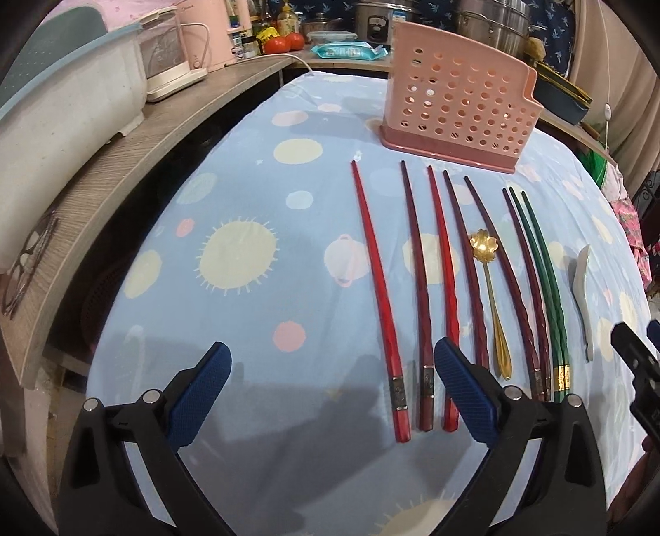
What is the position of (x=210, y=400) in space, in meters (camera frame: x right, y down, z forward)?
(-0.049, 0.054, 0.085)

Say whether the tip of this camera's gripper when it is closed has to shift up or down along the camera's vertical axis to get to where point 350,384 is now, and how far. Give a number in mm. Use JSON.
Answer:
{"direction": "down", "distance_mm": 32}

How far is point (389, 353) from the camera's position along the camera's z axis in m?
0.143

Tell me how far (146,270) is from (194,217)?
66 millimetres

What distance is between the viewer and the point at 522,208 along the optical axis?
0.706 feet

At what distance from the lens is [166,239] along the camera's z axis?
193 millimetres

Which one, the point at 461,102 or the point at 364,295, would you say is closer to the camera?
the point at 364,295

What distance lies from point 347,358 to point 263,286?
2.89 inches

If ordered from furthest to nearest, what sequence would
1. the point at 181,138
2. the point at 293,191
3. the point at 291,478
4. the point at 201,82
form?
the point at 201,82, the point at 181,138, the point at 293,191, the point at 291,478

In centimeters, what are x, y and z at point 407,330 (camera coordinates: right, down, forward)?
(4.8, 3.9, 15.1)

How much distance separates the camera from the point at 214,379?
0.298 feet

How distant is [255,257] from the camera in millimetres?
181

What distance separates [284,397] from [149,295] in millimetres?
134

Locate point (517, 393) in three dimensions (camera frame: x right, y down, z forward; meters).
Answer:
(0.063, 0.043, 0.060)

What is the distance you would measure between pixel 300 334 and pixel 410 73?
245 mm

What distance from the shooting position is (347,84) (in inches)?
15.47

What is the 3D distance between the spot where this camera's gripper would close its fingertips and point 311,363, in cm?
2.6

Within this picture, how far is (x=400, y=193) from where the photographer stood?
0.714ft

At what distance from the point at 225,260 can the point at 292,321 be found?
72 mm

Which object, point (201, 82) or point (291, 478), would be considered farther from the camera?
point (201, 82)

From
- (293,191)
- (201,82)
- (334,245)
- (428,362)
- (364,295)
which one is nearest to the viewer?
(428,362)

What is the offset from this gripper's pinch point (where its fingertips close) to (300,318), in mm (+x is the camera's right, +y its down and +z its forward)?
(-18, -3, 26)

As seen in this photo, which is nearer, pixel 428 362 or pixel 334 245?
pixel 428 362

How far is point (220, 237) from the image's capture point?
0.628 ft

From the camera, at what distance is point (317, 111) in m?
0.308

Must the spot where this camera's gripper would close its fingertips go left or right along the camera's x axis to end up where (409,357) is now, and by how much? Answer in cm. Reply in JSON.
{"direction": "right", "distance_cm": 4.8}

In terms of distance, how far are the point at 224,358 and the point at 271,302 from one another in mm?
63
